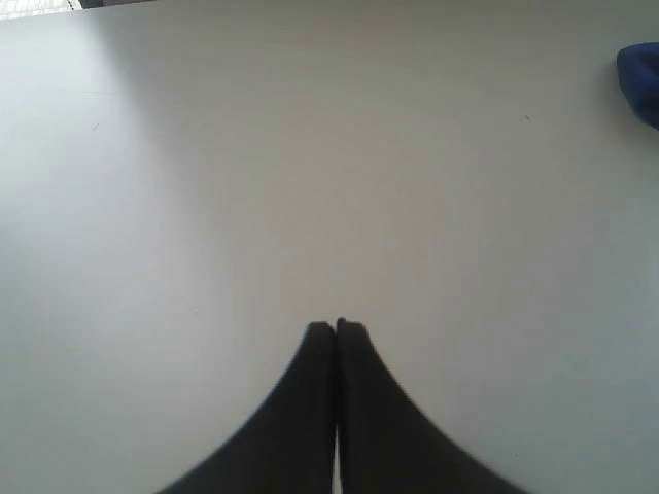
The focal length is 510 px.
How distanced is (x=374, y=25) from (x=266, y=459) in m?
0.530

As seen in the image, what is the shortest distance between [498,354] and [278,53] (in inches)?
14.97

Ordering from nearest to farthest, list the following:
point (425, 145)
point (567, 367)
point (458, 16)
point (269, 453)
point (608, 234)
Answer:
point (269, 453) → point (567, 367) → point (608, 234) → point (425, 145) → point (458, 16)

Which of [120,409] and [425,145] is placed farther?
[425,145]

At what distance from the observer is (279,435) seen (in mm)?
73

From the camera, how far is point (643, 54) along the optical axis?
16.06 inches

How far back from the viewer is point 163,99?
1.514 ft

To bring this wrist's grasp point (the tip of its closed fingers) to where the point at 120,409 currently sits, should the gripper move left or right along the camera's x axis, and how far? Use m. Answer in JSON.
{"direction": "left", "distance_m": 0.100}

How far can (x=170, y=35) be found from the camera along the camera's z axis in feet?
1.901

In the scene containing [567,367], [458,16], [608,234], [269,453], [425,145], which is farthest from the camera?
[458,16]

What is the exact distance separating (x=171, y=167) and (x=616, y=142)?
0.310m

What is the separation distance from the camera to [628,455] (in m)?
0.201

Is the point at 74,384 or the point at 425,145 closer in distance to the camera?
the point at 74,384

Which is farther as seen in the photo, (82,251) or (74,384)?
(82,251)

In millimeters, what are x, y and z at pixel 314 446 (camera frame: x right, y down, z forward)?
(-2, 30, 70)

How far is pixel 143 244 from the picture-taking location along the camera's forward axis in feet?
1.061

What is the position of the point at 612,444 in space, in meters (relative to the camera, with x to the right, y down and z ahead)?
(0.114, 0.088, 0.205)

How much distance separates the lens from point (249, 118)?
0.419m

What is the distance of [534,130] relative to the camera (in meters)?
0.359

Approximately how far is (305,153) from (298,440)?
0.315 meters

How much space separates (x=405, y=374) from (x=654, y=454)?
10.1 centimetres

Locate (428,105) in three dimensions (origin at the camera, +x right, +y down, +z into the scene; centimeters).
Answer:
(8.0, -9.5, 40.4)

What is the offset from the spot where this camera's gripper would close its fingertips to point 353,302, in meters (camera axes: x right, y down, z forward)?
(0.012, 0.010, 0.152)

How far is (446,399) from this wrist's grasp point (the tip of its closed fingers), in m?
0.127

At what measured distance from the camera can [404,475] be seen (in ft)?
0.203

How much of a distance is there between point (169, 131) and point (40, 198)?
0.353 feet

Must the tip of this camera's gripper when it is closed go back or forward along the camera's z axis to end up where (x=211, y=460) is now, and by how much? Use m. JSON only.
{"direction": "back", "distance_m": 0.052}
